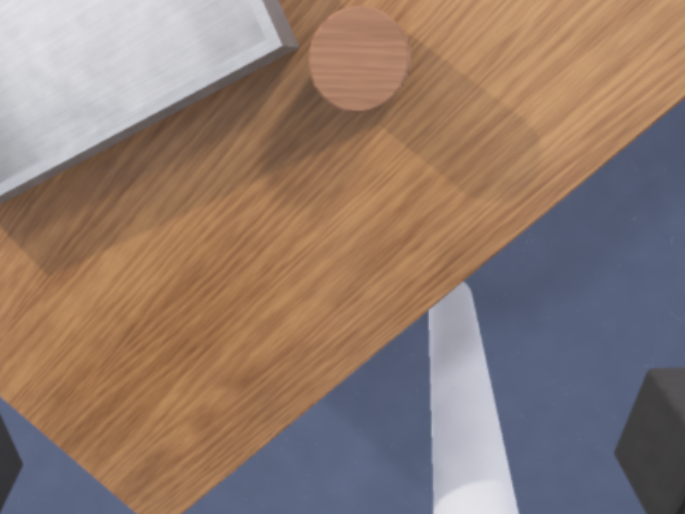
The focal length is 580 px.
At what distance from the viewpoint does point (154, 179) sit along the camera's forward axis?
418 mm

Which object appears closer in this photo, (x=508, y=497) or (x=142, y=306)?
(x=142, y=306)

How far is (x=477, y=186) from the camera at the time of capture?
391mm

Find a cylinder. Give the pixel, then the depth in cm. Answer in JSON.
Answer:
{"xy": [358, 58], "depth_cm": 31.3}

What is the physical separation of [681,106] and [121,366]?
1050 millimetres

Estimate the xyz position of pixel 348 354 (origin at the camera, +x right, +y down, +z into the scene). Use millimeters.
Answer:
(5, 75, 443)

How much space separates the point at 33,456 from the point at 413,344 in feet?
3.595

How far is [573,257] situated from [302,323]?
34.91 inches

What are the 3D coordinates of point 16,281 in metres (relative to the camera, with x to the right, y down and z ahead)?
(-0.268, 0.020, 0.461)

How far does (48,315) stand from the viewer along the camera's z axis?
0.467 metres

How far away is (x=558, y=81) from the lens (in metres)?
0.365

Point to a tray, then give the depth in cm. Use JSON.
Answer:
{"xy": [47, 44], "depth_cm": 39.4}

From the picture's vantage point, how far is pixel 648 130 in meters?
1.088

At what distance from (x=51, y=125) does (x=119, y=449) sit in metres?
0.283

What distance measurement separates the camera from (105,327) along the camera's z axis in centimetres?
46.4

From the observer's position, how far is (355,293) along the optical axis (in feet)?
1.399

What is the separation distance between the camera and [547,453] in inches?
52.17
